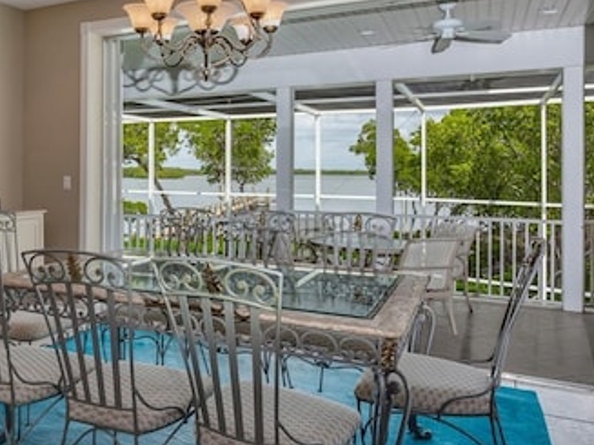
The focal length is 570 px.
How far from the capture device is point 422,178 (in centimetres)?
741

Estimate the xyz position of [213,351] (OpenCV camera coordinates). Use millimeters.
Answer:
(-274, 404, 1825)

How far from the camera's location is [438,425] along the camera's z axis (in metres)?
3.26

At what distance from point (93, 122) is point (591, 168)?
4.20 meters

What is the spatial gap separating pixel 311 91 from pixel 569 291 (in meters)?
3.47

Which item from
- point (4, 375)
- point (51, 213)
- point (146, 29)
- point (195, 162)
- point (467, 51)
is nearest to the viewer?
point (4, 375)

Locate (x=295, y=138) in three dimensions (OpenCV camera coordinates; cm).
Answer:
(-5, -103, 691)

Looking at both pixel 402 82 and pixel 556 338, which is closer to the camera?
pixel 556 338

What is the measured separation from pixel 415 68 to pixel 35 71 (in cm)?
401

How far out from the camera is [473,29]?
5428 millimetres

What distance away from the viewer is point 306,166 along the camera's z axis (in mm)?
7919

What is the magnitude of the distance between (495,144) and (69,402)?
6.28 m

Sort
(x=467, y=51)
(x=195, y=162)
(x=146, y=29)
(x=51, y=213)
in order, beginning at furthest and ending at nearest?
(x=195, y=162) → (x=467, y=51) → (x=51, y=213) → (x=146, y=29)

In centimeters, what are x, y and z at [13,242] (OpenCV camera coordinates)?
(-222, 17, 417)

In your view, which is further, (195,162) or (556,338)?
(195,162)

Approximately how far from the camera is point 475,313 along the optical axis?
5.73m

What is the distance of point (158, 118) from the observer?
7877mm

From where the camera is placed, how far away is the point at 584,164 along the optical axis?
17.6ft

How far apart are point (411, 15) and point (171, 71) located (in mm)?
2820

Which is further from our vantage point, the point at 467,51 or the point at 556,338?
the point at 467,51

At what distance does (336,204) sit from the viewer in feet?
25.4

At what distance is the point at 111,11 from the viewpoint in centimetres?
451

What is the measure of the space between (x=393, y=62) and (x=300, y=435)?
524 cm
